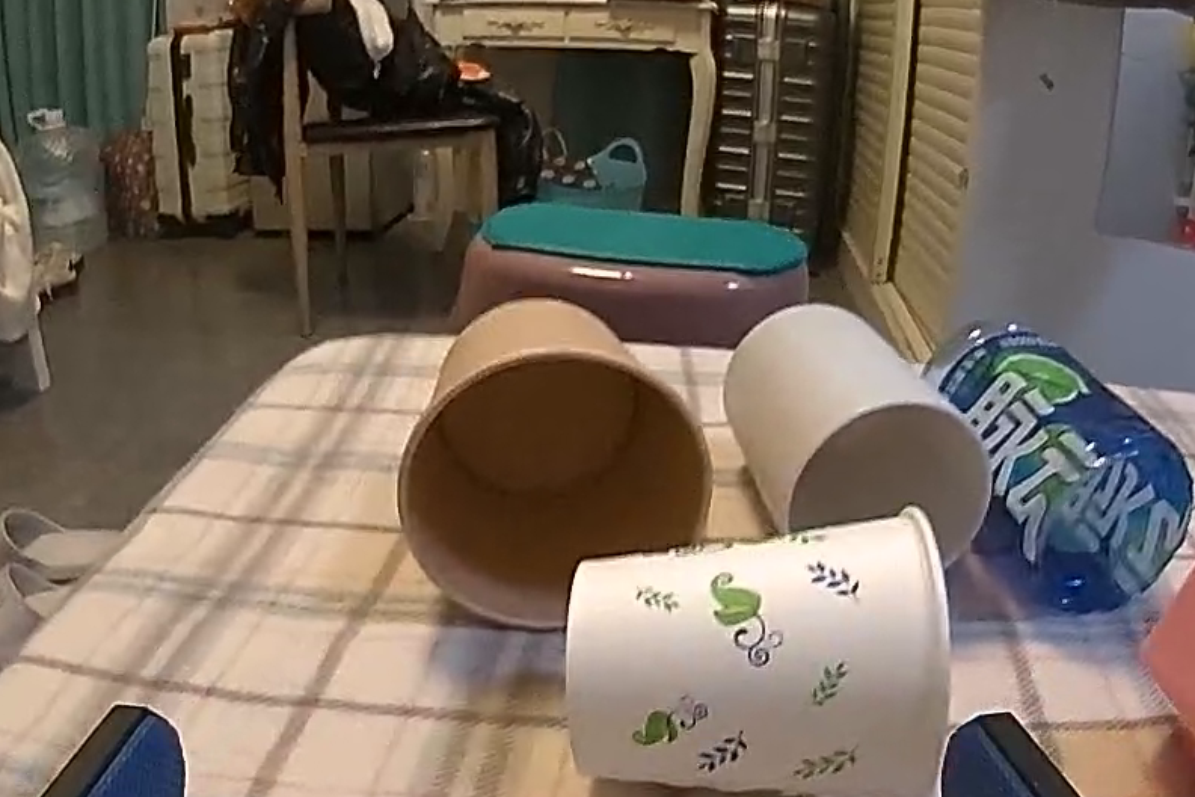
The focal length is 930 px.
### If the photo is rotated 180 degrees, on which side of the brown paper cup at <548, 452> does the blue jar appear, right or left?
left

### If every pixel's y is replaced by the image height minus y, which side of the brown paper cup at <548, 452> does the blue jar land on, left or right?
right

